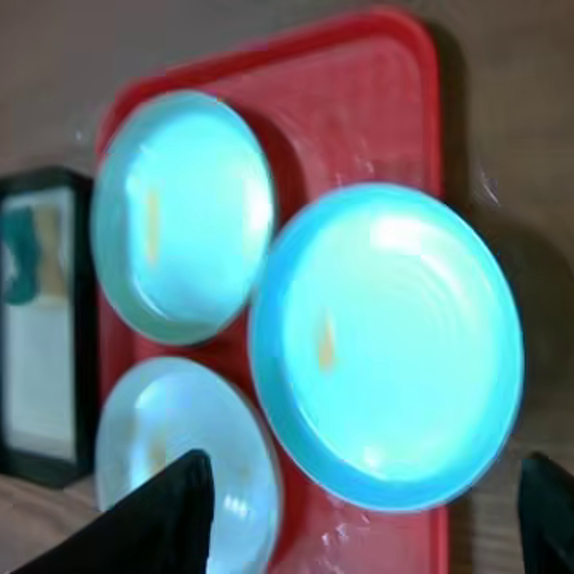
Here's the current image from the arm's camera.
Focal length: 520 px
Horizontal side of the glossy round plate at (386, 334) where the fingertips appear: left
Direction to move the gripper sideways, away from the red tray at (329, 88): right.
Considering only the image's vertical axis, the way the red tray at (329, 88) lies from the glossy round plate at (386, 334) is up.
